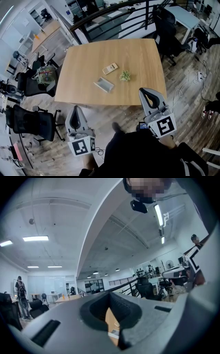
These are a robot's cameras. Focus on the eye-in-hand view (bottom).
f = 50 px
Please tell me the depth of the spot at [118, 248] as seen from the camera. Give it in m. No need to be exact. ~4.06 m
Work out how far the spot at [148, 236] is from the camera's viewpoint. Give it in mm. ~3110 mm
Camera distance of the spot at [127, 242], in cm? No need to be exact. ~360 cm
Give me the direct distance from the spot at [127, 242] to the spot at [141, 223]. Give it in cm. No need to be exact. ~170 cm
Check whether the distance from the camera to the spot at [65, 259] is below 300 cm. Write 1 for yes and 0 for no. 0
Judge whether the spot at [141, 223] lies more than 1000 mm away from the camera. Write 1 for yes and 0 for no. 1
